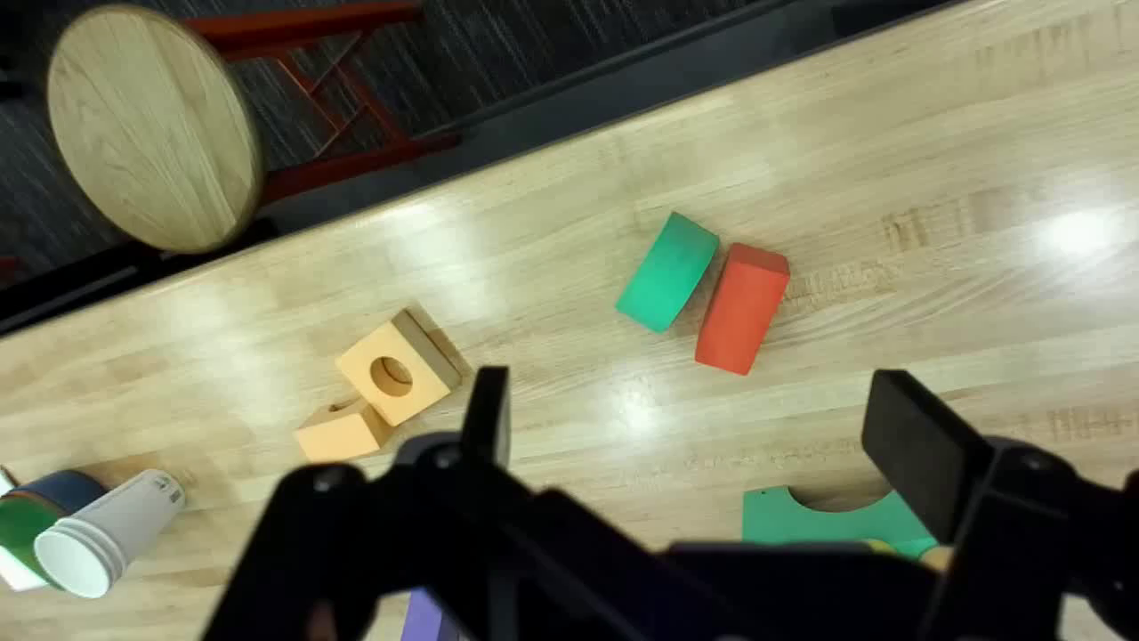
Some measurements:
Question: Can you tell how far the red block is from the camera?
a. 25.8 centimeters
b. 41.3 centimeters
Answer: b. 41.3 centimeters

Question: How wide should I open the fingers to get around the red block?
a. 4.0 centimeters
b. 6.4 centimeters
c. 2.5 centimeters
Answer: a. 4.0 centimeters

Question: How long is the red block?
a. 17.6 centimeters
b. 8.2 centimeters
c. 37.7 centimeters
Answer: b. 8.2 centimeters

